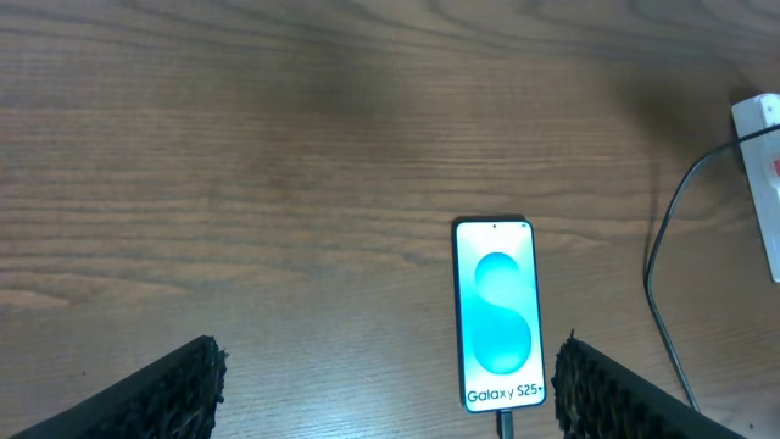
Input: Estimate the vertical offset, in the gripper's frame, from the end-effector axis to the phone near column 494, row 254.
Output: Move the gripper 104 mm down.
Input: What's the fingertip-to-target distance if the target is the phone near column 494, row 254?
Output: It measures 260 mm.
